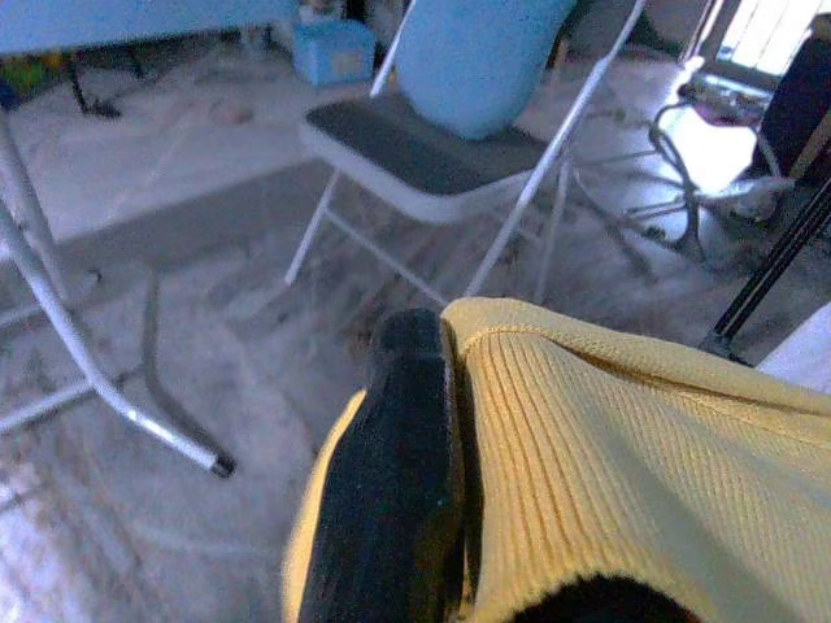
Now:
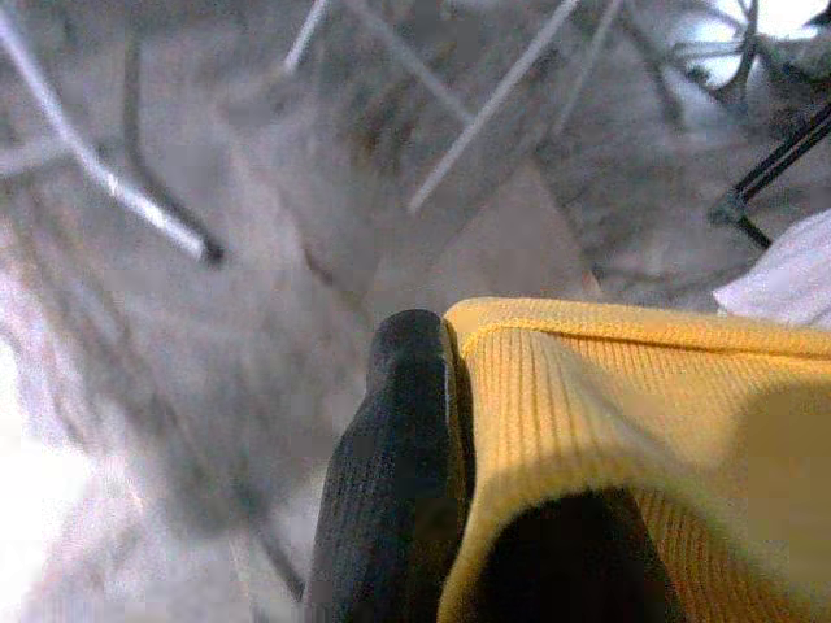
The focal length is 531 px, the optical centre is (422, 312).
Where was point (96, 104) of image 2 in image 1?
[118, 340]
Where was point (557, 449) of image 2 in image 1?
moved
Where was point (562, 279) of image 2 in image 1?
hidden
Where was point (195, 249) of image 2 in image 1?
[206, 464]
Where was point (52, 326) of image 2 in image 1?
[62, 560]
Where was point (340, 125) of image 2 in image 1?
[337, 325]
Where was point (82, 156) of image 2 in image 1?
[103, 389]
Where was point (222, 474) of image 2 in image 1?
out of view
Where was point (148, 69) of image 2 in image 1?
[165, 302]
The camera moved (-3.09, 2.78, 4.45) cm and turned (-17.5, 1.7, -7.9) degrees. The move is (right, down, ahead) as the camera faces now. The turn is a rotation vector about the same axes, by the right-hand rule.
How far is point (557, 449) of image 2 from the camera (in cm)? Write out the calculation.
In image 1: it moved, so can't triangulate
Estimated depth: about 7.0 cm
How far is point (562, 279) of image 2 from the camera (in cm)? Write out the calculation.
In image 1: hidden, so can't triangulate
Estimated depth: about 95.2 cm
